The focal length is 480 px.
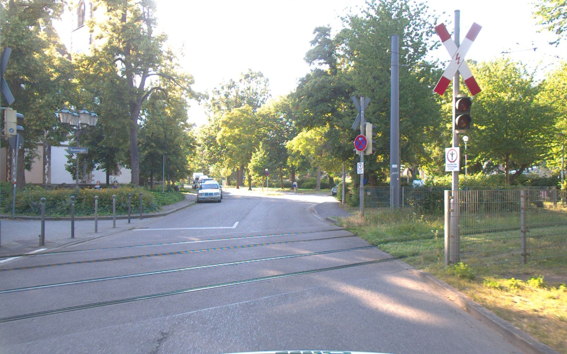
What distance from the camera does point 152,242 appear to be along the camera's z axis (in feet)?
37.7

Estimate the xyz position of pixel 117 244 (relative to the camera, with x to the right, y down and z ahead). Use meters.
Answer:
(-3.97, 1.56, 11.10)

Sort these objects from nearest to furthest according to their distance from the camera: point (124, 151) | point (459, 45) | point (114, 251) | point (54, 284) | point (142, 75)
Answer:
point (54, 284)
point (459, 45)
point (114, 251)
point (142, 75)
point (124, 151)

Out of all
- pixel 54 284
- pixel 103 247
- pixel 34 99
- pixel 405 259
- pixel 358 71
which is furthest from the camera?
pixel 34 99

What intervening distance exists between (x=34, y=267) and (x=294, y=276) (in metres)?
4.52

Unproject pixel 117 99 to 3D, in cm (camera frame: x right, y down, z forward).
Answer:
(-1156, -481, 3237)

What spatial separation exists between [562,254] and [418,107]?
1388 cm

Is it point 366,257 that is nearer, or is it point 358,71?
point 366,257

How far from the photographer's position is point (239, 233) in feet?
44.2

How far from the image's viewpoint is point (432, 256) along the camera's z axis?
30.8ft

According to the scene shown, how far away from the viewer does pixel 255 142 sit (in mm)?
76223

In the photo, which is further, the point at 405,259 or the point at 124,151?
the point at 124,151

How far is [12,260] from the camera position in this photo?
867 centimetres

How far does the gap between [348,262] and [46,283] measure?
5.01 m

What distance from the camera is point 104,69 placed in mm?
28607

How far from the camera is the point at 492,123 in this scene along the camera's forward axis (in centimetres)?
2647

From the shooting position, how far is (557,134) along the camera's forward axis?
28.7 metres

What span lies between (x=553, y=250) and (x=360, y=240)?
4.30 meters

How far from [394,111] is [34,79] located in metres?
18.0

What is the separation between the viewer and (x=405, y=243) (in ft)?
36.5

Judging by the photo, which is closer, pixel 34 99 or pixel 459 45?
pixel 459 45

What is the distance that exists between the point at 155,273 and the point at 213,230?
655 cm

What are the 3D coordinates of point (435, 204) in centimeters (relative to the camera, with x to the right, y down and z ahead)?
(639, 126, 2075)
